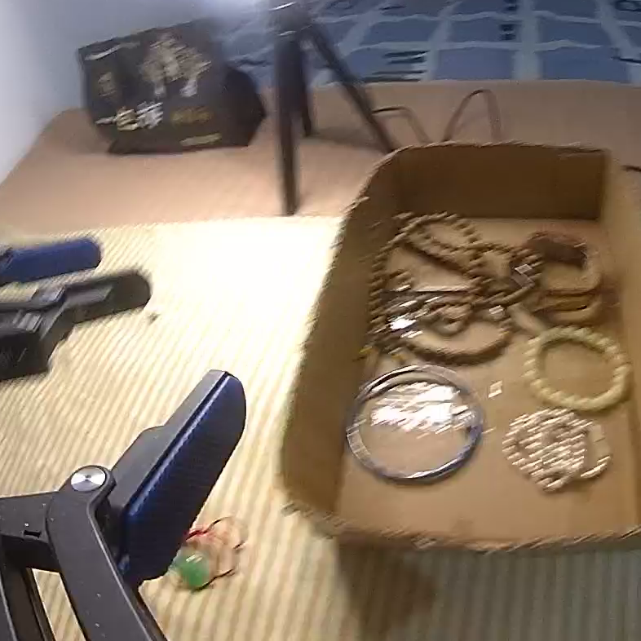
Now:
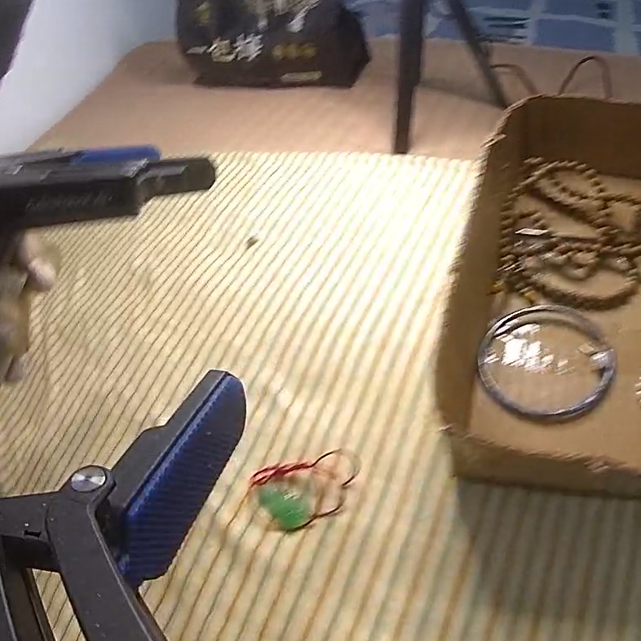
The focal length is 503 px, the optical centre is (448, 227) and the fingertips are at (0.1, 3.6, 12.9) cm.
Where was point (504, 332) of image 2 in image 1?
[374, 396]
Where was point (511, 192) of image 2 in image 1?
[380, 252]
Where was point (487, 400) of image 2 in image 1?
[356, 466]
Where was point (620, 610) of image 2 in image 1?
out of view
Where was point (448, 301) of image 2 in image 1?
[296, 381]
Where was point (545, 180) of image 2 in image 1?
[416, 234]
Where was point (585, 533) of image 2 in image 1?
[460, 589]
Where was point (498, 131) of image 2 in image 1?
[360, 193]
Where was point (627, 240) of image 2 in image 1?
[500, 289]
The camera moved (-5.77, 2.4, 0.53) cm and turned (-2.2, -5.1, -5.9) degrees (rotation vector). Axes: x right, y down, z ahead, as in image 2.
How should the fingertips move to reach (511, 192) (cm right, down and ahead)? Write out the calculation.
Same point in image 1: (380, 252)
Lens distortion: small
Without the rotation = (380, 252) rotated by (2.2, 5.1, 5.9) degrees = (424, 228)
Disparity in x = 424 − 511 = -87 px
Pixels from centre = 424 − 448 = -24 px
Depth = (focal length × move right − pixels from centre × move ahead) ÷ disparity = (503 × (-5.77) − (-24) × 0.53) ÷ (-87) = (-2902.31 − (-12.72)) ÷ (-87) = -2889.59 ÷ (-87) = 33.2 cm
Right of the camera = (x − centre x) × depth ÷ focal length = (511 − 448) × 33.2 ÷ 503 = 4.2 cm
Down from the camera = (y − centre y) × depth ÷ focal length = (192 − 227) × 33.2 ÷ 503 = -2.3 cm
Offset = (right, down, depth) − fingertips = (4.2, -2.3, 33.2) − (0.1, 3.6, 12.9) = (4.1, -5.9, 20.3) cm
Between the fingers? no
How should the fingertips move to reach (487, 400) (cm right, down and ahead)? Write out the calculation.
Same point in image 1: (356, 466)
Lens distortion: too large to triangulate
Estimated depth ≈ 24.5 cm
Right of the camera ≈ 2.0 cm
Down from the camera ≈ 8.8 cm
Offset = (right, down, depth) − fingertips = (2.0, 8.8, 24.5) − (0.1, 3.6, 12.9) = (1.9, 5.2, 11.6) cm
Between the fingers? no
